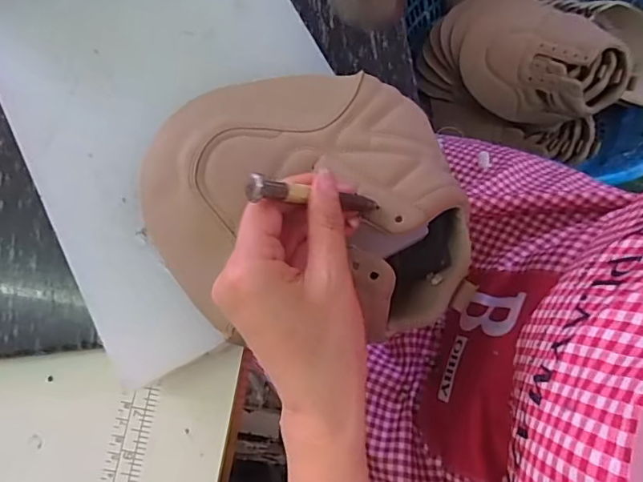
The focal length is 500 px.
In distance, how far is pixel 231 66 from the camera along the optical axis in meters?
0.317

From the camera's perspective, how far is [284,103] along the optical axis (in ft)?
0.994

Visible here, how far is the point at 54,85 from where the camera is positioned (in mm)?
317

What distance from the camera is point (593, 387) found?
0.193 meters

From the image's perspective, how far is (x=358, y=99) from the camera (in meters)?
0.303

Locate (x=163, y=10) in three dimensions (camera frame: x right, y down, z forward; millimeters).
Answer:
(-103, -150, 325)

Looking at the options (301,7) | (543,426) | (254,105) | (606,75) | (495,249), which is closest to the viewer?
(543,426)

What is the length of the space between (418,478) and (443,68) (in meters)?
0.633

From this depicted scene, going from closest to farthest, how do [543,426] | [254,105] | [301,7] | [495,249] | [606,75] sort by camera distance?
[543,426], [254,105], [301,7], [495,249], [606,75]

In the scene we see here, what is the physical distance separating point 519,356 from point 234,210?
0.185 m

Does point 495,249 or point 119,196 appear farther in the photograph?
point 495,249

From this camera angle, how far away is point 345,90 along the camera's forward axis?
11.92 inches

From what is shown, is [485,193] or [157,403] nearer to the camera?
[157,403]

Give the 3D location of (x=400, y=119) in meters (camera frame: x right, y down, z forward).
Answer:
(0.049, -0.075, 0.307)

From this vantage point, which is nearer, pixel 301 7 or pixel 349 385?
pixel 349 385

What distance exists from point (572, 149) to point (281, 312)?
0.752 meters

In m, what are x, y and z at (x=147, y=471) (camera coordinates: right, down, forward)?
(-0.105, 0.139, 0.302)

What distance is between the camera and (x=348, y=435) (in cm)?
22.9

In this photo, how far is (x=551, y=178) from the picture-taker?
1.686 ft

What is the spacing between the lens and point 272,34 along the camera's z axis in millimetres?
325

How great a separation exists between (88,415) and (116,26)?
248 millimetres

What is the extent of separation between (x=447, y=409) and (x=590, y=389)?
0.238 m

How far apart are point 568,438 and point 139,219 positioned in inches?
9.67
